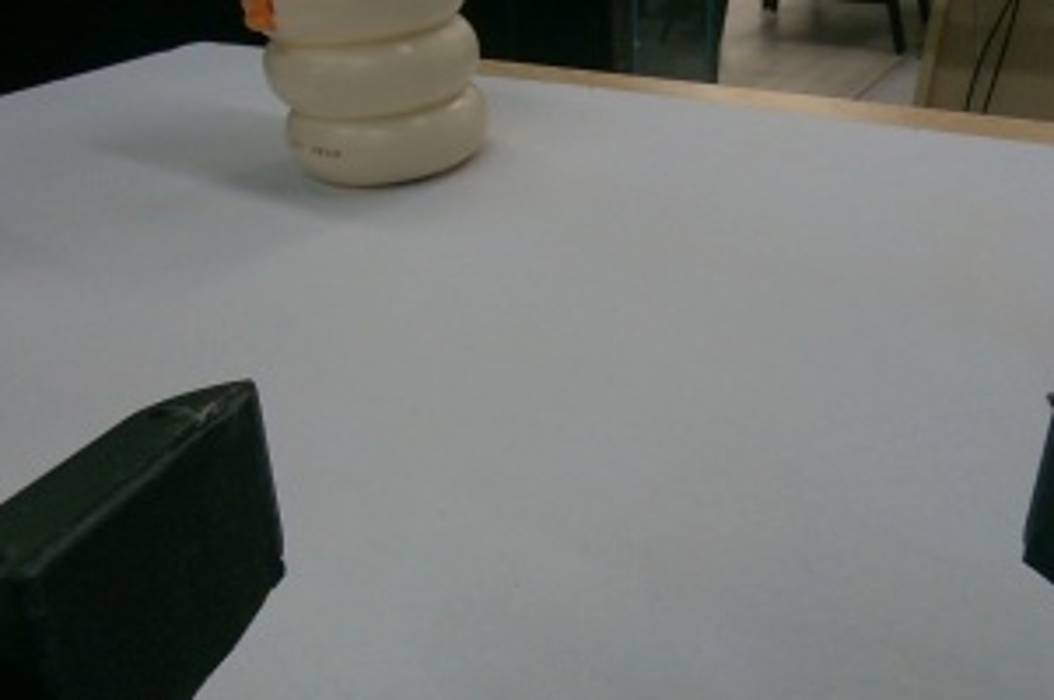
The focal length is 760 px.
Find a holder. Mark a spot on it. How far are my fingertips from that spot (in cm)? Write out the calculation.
Where the fingertips would meet: pixel (657, 463), depth ≈ 11.2 cm
Holder: pixel (379, 92), depth ≈ 34.5 cm
Ahead = object depth - fingertip depth = 34.5 - 11.2 = 23.3 cm
Right of the fingertips ≈ -10.8 cm
Down from the fingertips ≈ -15.5 cm
Straight-line distance = sqrt(ahead^2 + right^2 + down^2) = sqrt(23.3^2 + (-10.8)^2 + (-15.5)^2) = 30.0 cm
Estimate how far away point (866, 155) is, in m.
0.375
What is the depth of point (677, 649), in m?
0.164
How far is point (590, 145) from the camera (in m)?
0.406
